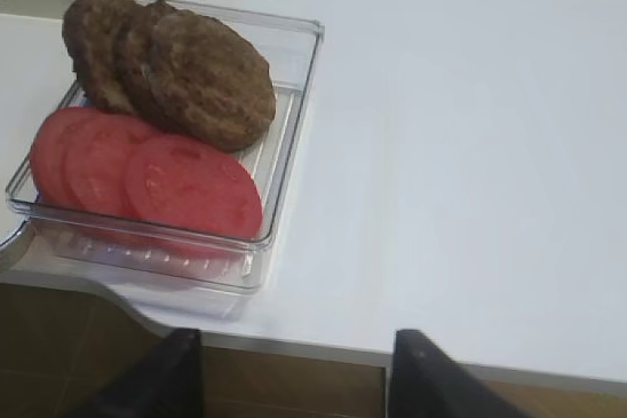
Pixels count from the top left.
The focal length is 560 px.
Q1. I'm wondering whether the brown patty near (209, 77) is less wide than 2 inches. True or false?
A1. False.

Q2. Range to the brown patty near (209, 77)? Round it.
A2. 14 inches.

